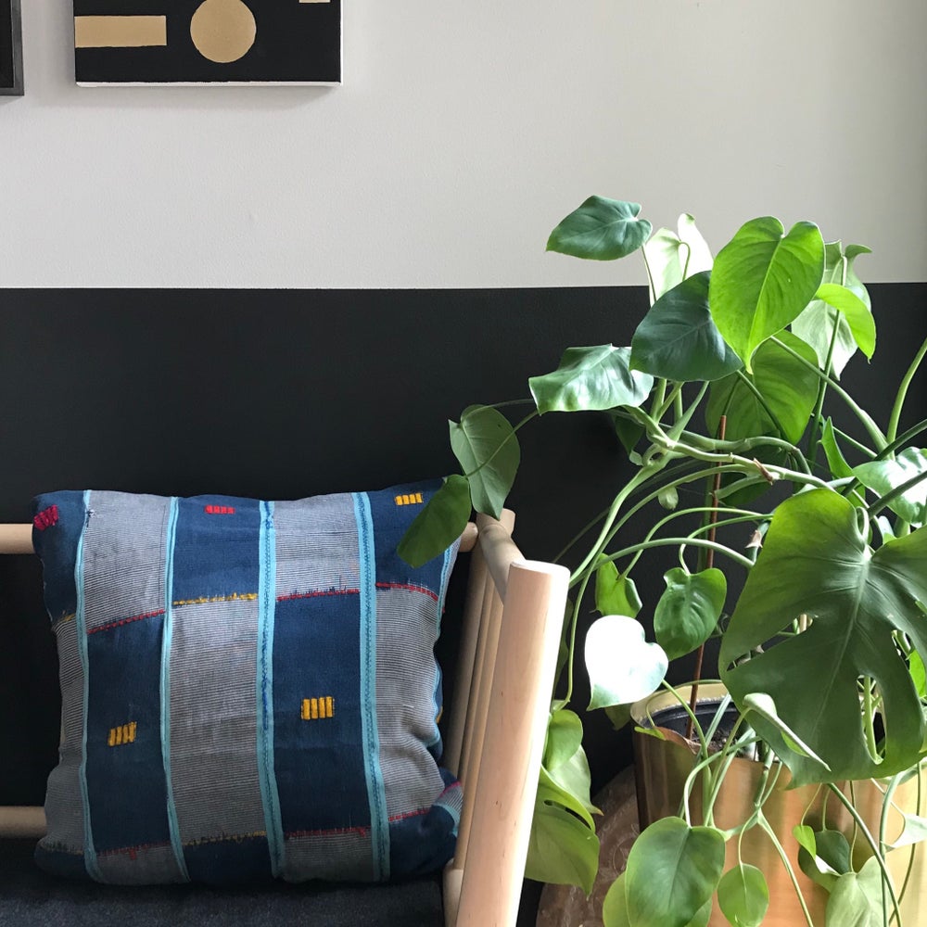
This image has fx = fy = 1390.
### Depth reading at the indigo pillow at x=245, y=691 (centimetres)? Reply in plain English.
Its depth is about 157 cm.

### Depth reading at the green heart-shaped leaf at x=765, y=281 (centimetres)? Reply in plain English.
Its depth is about 125 cm.

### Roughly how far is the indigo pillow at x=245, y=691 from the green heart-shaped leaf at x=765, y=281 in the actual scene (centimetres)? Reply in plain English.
It's about 74 cm.

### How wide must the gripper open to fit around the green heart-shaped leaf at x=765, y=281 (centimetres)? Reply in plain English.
It measures about 13 cm.

